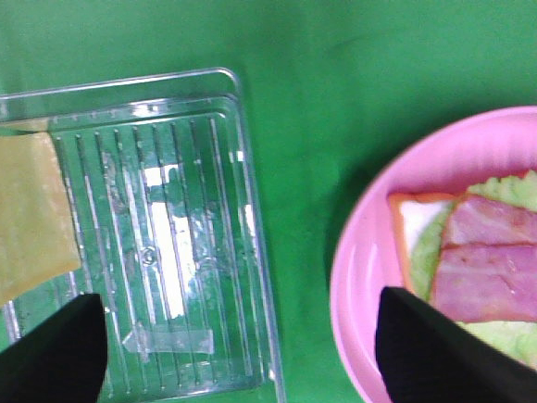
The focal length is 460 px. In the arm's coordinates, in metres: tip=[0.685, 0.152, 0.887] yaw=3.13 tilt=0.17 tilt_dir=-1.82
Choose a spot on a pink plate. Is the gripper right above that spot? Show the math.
Pink plate: pixel (484, 145)
Spot straight below the gripper: (223, 204)
Offset right in the image ≈ 0.150 m
Offset up in the image ≈ 0.038 m
Image right, in the arm's axes = (cos(yaw), sin(yaw)) = (cos(3.13), sin(3.13)) = (-1.000, 0.012)
Image up, in the arm's axes = (-sin(yaw), cos(yaw)) = (-0.012, -1.000)
Move = offset right * image right + offset up * image up = 0.150 * (-1.000, 0.012) + 0.038 * (-0.012, -1.000) = (-0.150, -0.036) m
Goal = tip + move = (0.685, 0.152) + (-0.150, -0.036) = (0.535, 0.116) m
Distance to move = sqrt((-0.150)^2 + (-0.036)^2) = 0.154 m
Lined up (within 0.02 m)? 0.154 >= 0.02, so no
